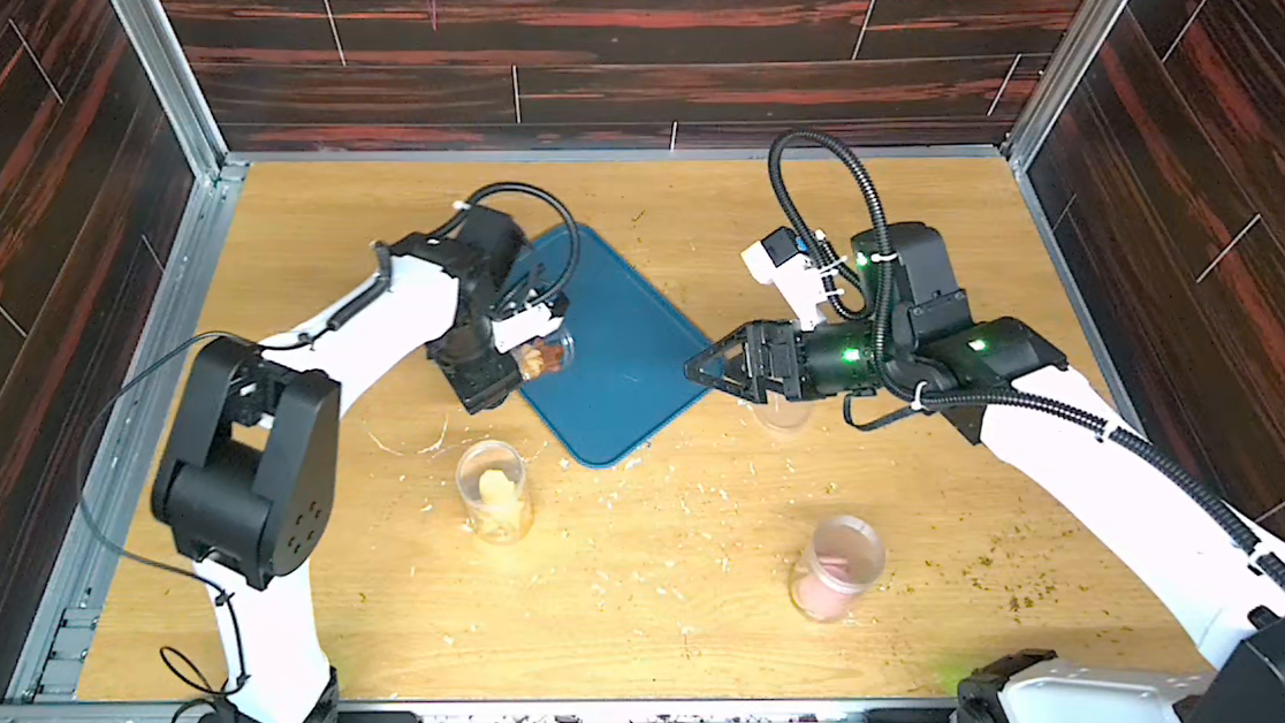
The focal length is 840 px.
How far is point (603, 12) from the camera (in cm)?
105.4
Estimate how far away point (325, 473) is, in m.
0.519
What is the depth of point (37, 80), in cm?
87.6
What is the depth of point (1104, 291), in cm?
106.6
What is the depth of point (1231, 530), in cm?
45.1
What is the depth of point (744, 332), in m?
0.681
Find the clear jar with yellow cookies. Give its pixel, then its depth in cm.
(493, 478), 86.2 cm
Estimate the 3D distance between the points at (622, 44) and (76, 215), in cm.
68.0
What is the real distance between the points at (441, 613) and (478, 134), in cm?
65.1
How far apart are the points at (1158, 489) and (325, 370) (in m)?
0.490
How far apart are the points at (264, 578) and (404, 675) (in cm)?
35.5
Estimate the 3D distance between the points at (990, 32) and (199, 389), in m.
1.023
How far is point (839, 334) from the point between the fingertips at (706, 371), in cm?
13.4
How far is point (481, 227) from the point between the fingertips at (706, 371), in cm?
24.5
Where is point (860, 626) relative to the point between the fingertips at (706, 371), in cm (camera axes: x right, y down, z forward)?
16.0, 26.0, 5.9
